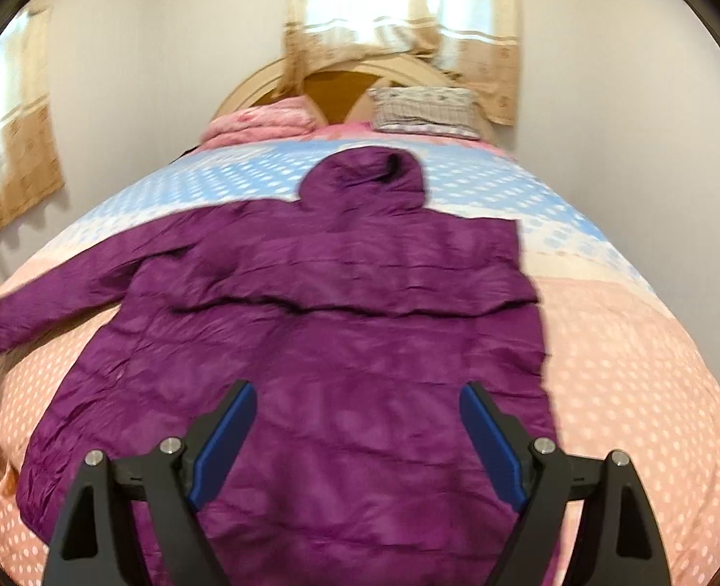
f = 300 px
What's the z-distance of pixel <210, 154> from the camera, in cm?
111.6 cm

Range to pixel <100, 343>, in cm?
21.8 cm

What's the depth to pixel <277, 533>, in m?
0.114 m

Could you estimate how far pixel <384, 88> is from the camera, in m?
1.426 m

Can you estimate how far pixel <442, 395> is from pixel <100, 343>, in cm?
32.1 cm

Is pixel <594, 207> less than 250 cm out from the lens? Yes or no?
yes

